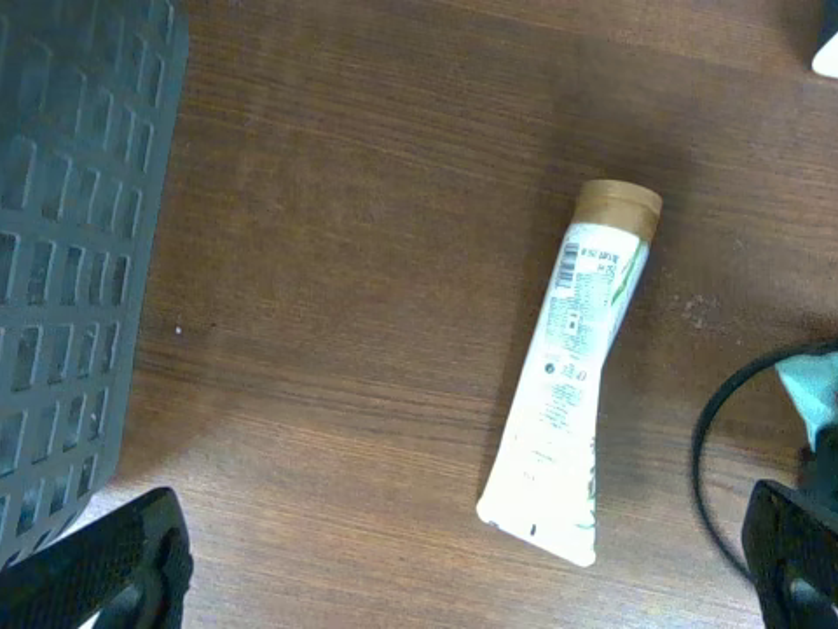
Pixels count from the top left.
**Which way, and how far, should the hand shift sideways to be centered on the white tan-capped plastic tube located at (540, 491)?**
4.1 cm to the right

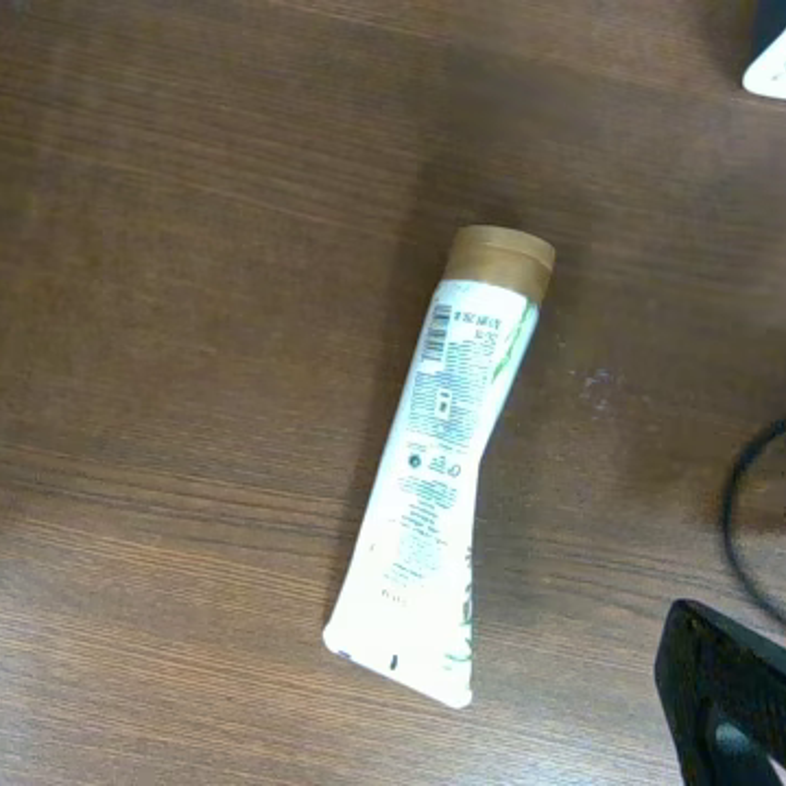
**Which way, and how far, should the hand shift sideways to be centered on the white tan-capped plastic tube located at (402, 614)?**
4.1 cm to the right

